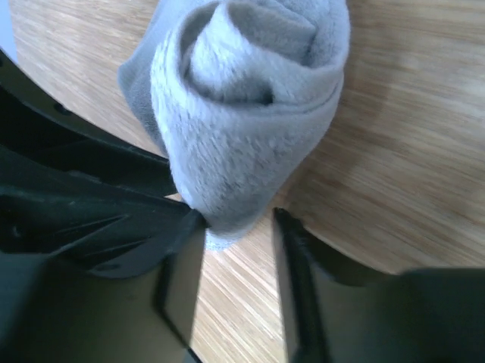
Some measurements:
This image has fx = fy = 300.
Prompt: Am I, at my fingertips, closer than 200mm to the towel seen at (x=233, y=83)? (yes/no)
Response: yes

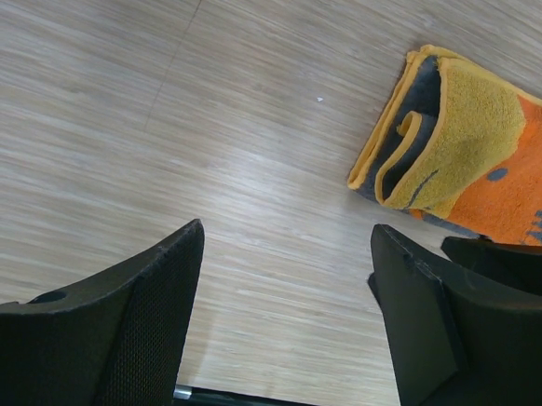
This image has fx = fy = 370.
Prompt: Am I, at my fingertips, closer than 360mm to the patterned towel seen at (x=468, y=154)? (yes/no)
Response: yes

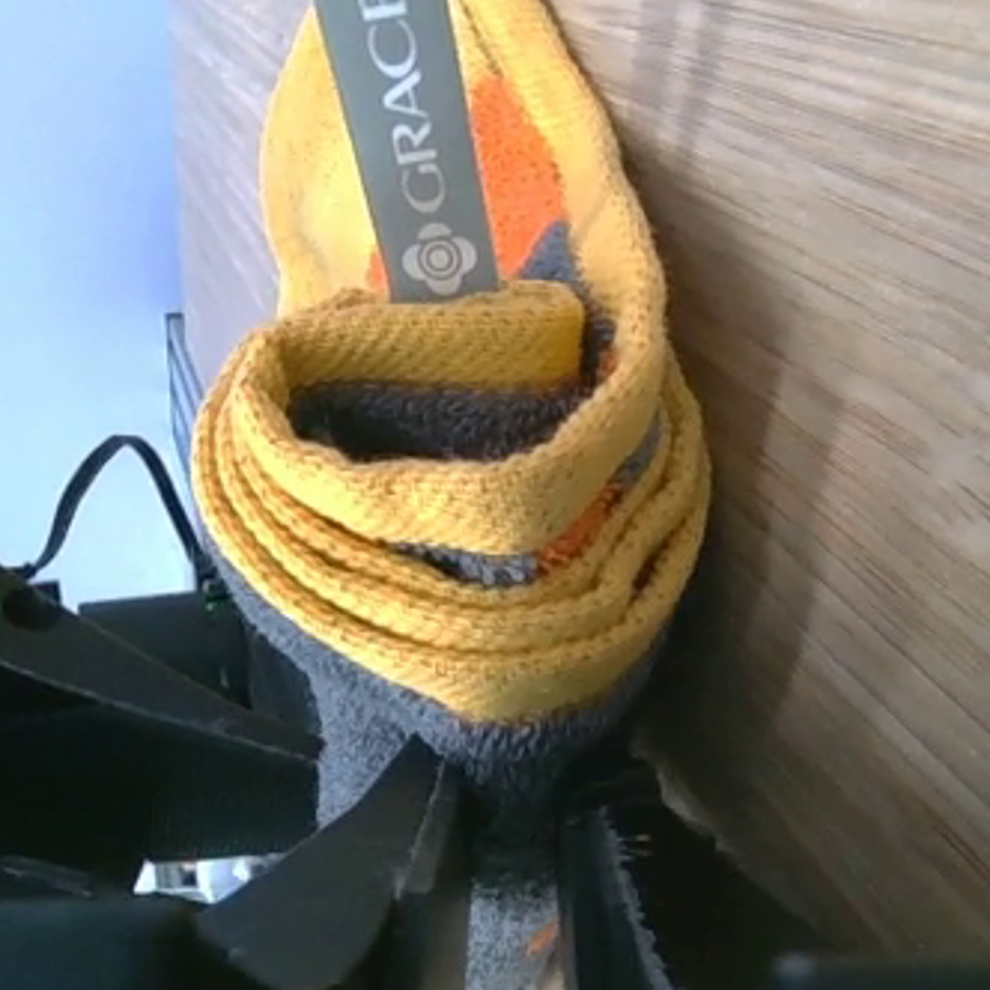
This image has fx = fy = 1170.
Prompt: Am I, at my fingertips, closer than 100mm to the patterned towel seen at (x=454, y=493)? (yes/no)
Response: yes

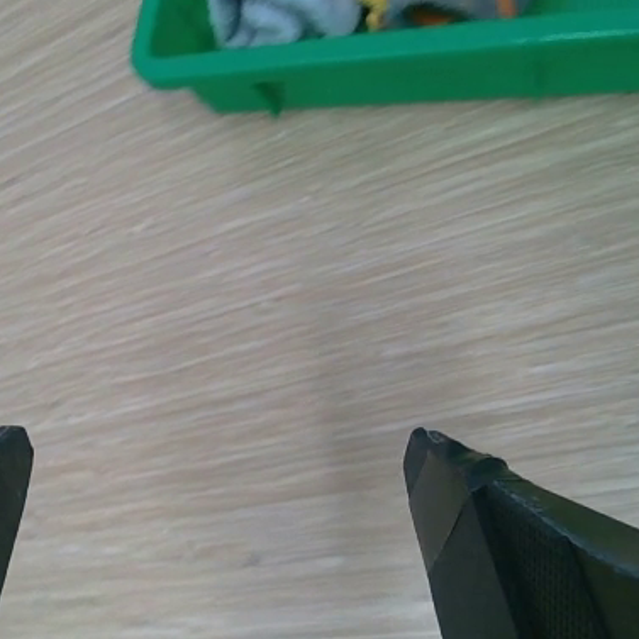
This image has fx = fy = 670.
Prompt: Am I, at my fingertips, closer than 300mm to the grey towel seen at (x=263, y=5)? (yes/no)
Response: yes

